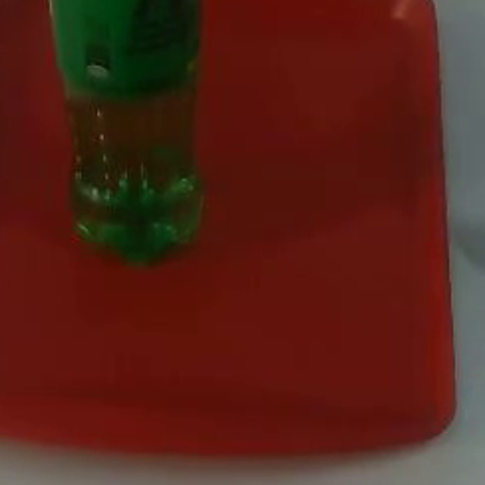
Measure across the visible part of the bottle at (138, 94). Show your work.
Physical span ≈ 5.3 cm
Opposite edges: (66, 94), (195, 94)
Apparent span = 195 − 66 = 129 px
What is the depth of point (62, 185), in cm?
60.0
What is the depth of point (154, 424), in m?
0.475
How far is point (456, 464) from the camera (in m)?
0.500
